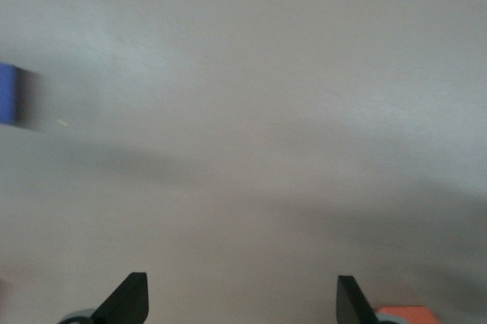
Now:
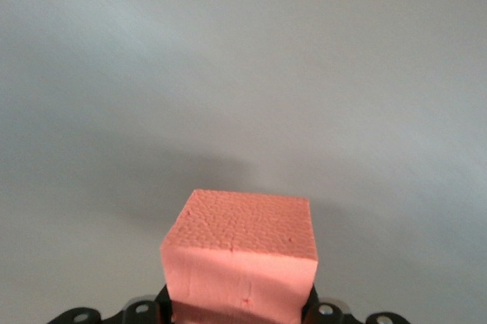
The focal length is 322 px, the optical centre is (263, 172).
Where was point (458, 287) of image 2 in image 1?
[446, 221]
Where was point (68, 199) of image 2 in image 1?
[176, 216]
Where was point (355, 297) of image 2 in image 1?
[382, 241]
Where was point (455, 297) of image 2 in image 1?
[446, 228]
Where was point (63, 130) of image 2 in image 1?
[166, 169]
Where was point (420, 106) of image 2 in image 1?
[404, 111]
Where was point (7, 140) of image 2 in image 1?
[127, 184]
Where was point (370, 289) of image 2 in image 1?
[391, 234]
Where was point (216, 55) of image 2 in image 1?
[267, 101]
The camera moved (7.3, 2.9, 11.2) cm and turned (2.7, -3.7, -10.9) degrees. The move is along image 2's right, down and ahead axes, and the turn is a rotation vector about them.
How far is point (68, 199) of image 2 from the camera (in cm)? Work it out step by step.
Match in image 1: (176, 216)
Lens distortion: small
With the camera's turn undone = (176, 216) rotated by (-2.7, 3.7, 10.9) degrees = (189, 215)
Parallax in x = 189 - 68 = 121 px
Pixels from centre = 189 - 263 = -74 px
Depth = (focal length * move right - pixels from centre * move ahead) / parallax = (322 * 7.3 - (-74) * 11.2) / 121 = (2350.6 - (-828.8)) / 121 = 3179.4 / 121 = 26.3 cm
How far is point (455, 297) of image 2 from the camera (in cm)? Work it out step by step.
Match in image 1: (446, 228)
Lens distortion: small
With the camera's turn undone = (446, 228) rotated by (-2.7, 3.7, 10.9) degrees = (461, 284)
Parallax in y = 284 - 297 = -13 px
Pixels from centre = 284 - 172 = 112 px
Depth = (focal length * move down - pixels from centre * move ahead) / parallax = (322 * 2.9 - 112 * 11.2) / (-13) = (933.8 - 1254.4) / (-13) = -320.6 / (-13) = 24.7 cm
